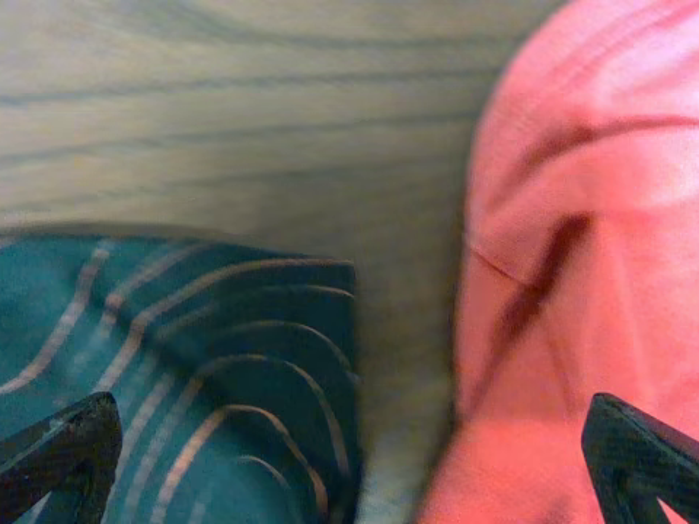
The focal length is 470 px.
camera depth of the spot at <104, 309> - 0.146 m
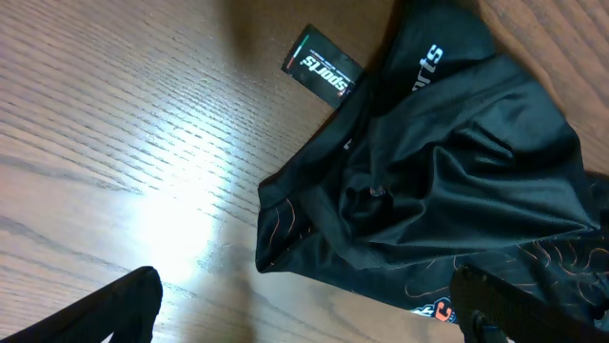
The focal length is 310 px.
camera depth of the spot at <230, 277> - 0.248 m
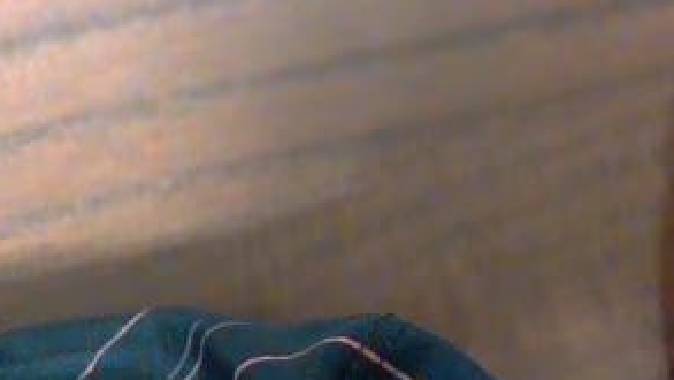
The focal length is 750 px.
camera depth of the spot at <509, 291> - 0.137 m
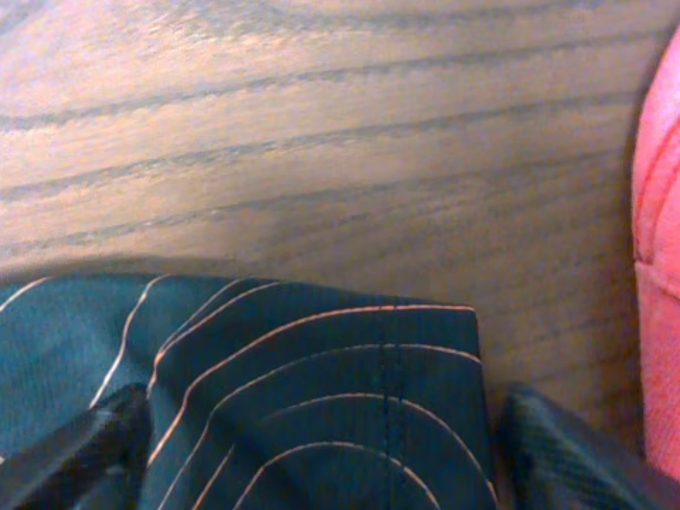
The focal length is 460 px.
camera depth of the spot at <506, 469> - 0.095 m
